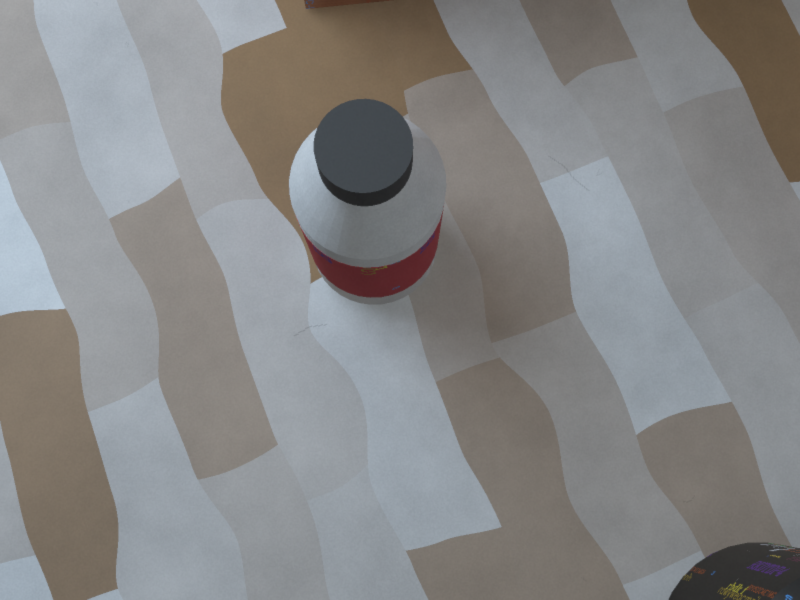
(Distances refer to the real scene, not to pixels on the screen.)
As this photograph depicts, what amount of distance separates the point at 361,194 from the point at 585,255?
5.62 inches

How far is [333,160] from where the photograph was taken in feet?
0.833

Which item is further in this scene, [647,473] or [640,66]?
[640,66]

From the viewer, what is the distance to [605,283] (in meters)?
0.360

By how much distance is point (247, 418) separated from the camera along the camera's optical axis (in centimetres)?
34.9

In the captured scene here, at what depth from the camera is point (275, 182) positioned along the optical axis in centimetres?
37.0

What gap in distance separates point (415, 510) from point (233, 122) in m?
0.184

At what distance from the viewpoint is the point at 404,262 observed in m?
0.299

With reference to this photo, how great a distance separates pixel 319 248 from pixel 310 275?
0.231ft

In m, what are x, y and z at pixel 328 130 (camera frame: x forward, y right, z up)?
(0.256, -0.022, 0.051)

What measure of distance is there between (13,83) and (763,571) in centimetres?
36.0

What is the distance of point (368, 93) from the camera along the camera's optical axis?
37.8 cm

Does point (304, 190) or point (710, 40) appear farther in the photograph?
point (710, 40)

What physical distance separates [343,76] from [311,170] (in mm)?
120

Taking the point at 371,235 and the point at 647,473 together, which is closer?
the point at 371,235

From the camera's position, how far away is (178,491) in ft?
1.127

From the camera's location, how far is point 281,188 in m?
0.369

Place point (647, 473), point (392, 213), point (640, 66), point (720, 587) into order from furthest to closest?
point (640, 66) → point (647, 473) → point (720, 587) → point (392, 213)

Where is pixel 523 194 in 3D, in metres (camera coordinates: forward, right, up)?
(0.368, 0.054, 0.046)

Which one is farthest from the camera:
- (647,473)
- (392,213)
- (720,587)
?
(647,473)

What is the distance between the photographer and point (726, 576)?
0.978 ft

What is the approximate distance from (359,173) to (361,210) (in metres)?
0.017

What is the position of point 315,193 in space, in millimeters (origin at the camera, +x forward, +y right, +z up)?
(273, -27, 34)
